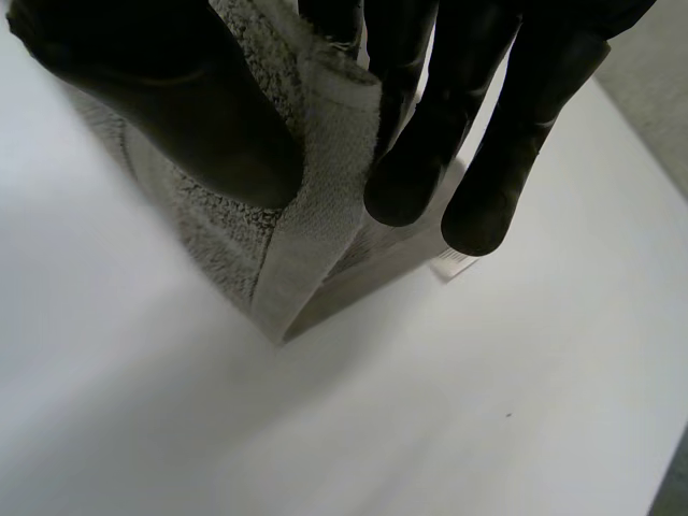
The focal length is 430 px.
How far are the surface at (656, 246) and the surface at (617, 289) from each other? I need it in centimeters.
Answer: 12.9 centimeters.
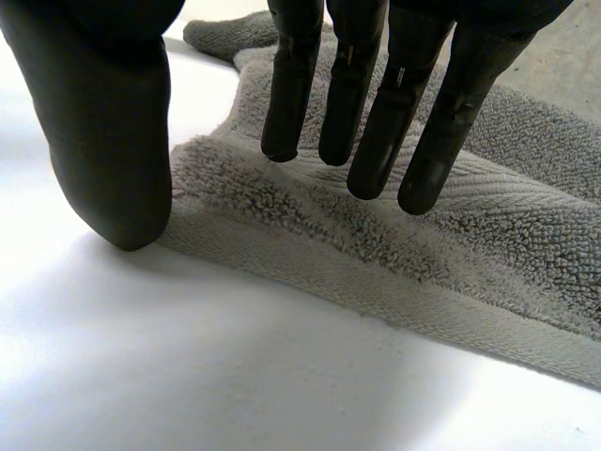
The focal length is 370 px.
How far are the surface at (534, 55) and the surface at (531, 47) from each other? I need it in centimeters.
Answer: 1.7 centimeters.
